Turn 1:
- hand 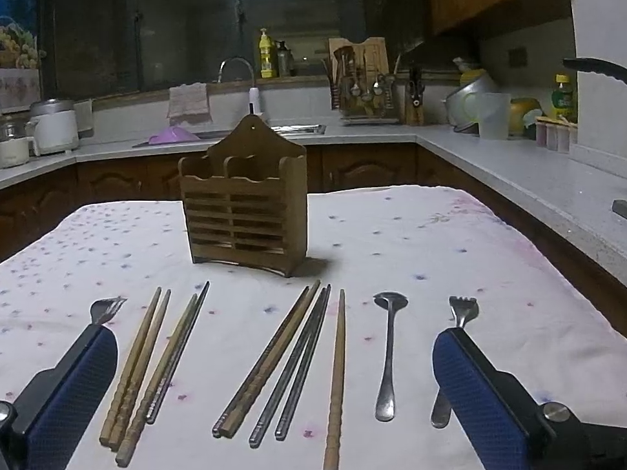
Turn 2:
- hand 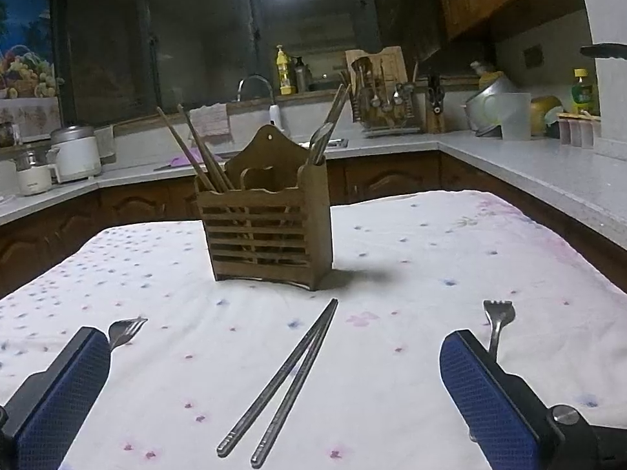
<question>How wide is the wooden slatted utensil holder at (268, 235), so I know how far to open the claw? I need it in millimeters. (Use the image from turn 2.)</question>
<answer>I'd put it at 158 millimetres.</answer>
